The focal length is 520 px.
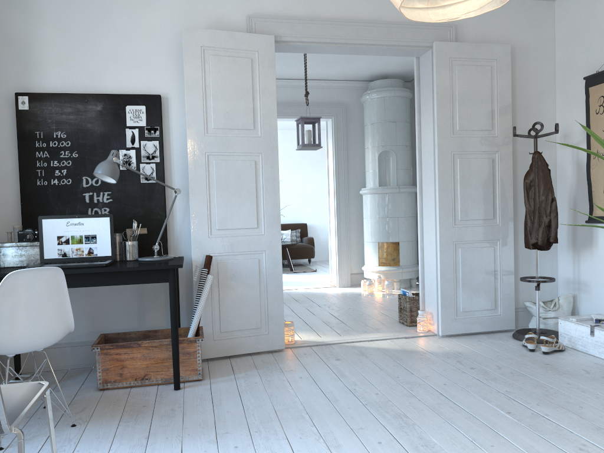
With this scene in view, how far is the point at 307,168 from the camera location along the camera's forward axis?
1117 centimetres

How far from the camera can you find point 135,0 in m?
3.70

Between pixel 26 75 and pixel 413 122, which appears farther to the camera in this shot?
pixel 413 122

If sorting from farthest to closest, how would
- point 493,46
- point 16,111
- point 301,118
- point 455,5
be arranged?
point 301,118 → point 493,46 → point 16,111 → point 455,5

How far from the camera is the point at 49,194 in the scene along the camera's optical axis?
3.57 metres

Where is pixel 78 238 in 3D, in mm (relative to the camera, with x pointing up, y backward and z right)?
(-12, -3317, -1416)

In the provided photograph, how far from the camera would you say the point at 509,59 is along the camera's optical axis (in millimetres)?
4235

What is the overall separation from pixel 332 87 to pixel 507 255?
3785 mm

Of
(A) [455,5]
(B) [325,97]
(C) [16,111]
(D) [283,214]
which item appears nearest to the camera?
(A) [455,5]

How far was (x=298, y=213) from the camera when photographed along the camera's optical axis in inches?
439

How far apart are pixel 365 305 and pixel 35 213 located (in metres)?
3.46

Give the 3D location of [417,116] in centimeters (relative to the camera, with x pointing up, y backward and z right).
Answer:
(102, -447, 99)

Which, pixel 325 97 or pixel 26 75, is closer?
pixel 26 75

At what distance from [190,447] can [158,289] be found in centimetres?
166

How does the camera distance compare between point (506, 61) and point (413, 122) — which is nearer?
point (506, 61)

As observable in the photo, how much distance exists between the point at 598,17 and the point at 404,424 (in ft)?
11.2

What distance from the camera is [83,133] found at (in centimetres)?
361

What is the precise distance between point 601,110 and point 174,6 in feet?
10.6

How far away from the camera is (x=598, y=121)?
12.9 feet

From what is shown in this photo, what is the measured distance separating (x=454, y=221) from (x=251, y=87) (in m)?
1.90

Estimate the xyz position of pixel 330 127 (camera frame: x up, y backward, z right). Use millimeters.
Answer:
(1499, -7231, 387)

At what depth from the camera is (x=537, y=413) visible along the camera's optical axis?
262 centimetres

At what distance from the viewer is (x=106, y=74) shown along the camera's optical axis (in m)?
3.68
